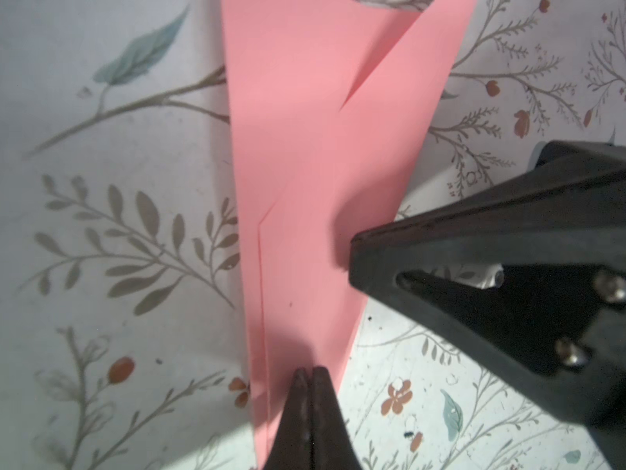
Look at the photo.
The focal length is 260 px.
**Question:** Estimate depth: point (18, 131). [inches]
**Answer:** 2.4 inches.

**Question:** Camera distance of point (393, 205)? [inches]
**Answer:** 4.0 inches.

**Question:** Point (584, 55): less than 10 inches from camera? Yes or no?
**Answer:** Yes.

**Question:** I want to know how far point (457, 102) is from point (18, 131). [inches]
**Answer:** 5.4 inches.

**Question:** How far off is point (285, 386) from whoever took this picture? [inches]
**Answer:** 3.8 inches.

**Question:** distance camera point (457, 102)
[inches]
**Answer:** 4.1 inches.

